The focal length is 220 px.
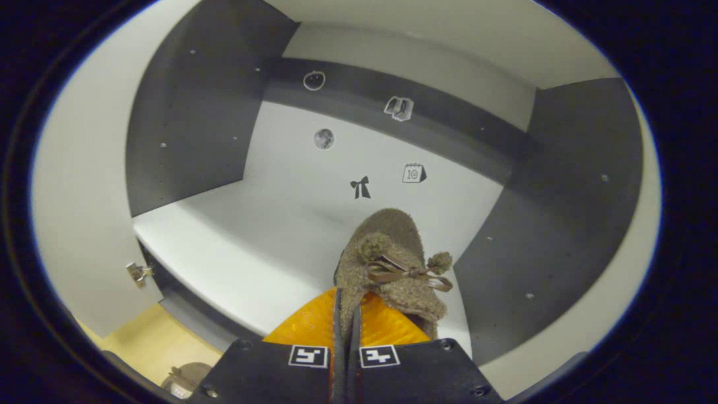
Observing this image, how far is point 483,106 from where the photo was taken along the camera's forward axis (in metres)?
0.289

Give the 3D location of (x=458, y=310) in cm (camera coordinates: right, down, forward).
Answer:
(15.8, 18.9, 26.1)

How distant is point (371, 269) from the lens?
0.452 feet

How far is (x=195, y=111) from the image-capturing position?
0.708ft

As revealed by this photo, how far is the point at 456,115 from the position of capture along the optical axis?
1.011 ft

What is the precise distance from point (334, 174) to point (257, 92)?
25.4cm

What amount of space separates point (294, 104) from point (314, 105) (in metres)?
0.043

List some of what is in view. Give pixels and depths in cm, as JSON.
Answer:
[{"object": "brown fleece slipper", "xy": [391, 263], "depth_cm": 14.0}]

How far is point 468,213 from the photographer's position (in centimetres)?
35.2

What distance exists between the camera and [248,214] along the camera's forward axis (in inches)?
12.78

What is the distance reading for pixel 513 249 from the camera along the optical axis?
225 millimetres

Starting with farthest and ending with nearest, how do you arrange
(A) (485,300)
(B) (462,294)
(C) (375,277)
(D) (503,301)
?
(B) (462,294) > (A) (485,300) > (D) (503,301) > (C) (375,277)

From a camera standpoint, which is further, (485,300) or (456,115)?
(456,115)

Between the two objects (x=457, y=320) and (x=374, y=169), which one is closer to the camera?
(x=457, y=320)

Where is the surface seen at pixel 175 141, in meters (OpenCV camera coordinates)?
(-0.263, -0.102, 0.204)

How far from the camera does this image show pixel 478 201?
34.1 cm

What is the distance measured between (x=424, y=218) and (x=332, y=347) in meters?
0.335

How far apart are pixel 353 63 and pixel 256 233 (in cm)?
37.9
